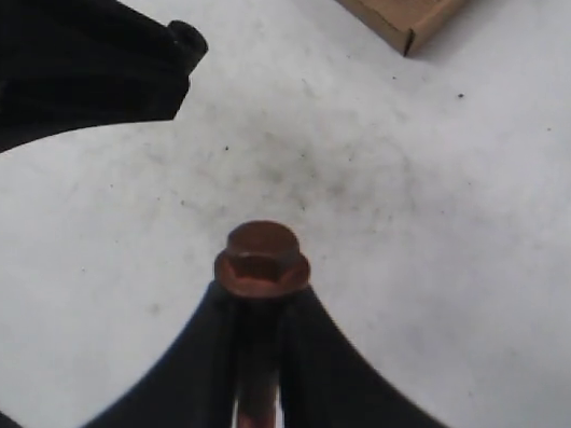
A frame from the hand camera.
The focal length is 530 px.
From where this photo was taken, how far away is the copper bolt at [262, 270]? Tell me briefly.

Seen from the camera, the copper bolt at [262, 270] lies at a depth of 106 millimeters.

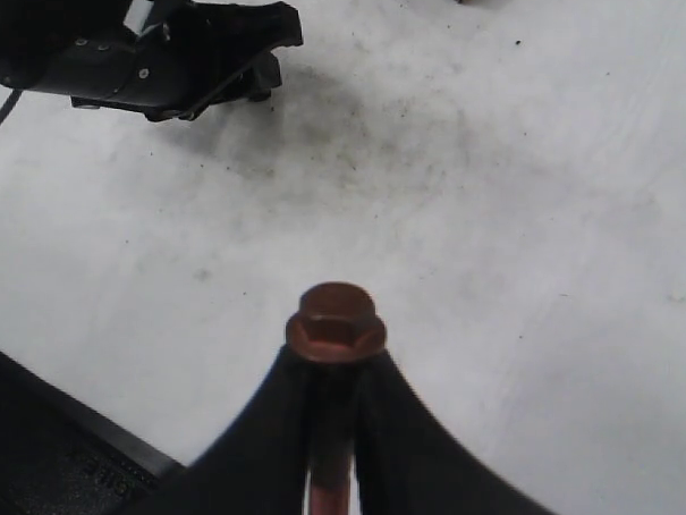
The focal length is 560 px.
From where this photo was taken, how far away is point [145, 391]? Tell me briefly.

Seen from the camera, point [145, 391] lies at a depth of 406 millimeters.

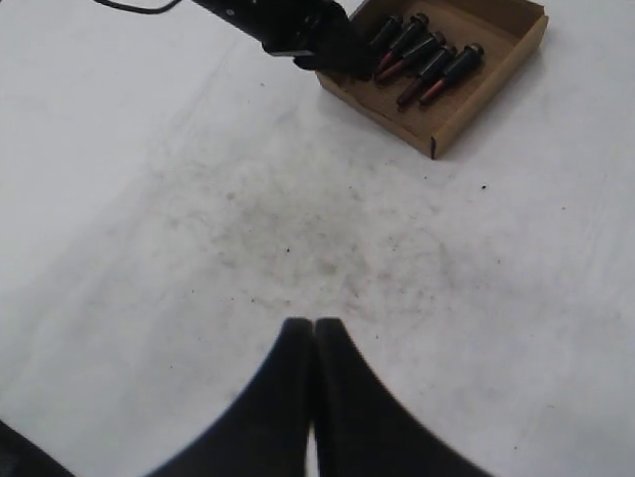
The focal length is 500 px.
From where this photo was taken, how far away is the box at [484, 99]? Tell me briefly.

Seen from the camera, the box at [484, 99] lies at a depth of 440 millimeters.

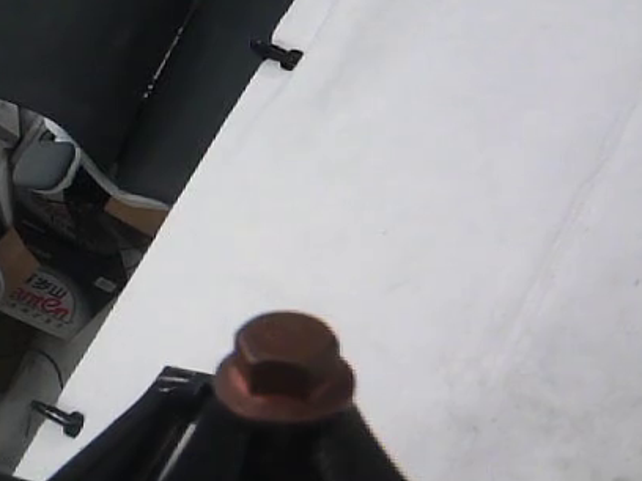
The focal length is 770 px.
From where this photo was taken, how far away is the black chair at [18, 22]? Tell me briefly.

Seen from the camera, the black chair at [18, 22] lies at a depth of 1428 millimeters.

